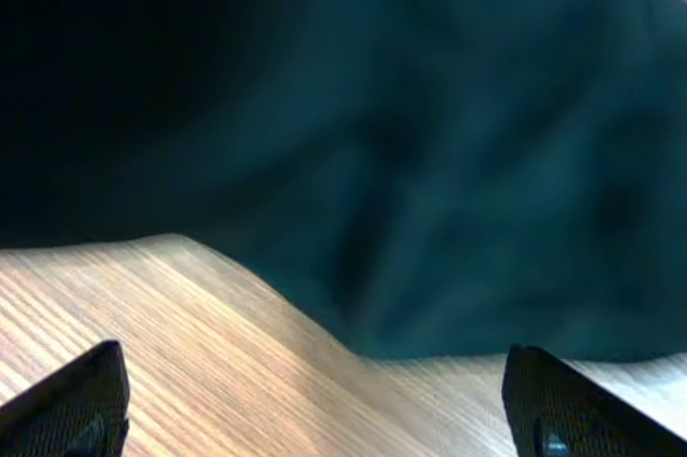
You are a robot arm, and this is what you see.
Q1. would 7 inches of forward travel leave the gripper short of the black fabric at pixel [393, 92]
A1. No

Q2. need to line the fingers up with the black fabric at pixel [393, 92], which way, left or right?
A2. Right

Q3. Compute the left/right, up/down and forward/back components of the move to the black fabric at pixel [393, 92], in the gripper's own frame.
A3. 0.9 inches to the right / 0.8 inches up / 4.7 inches forward

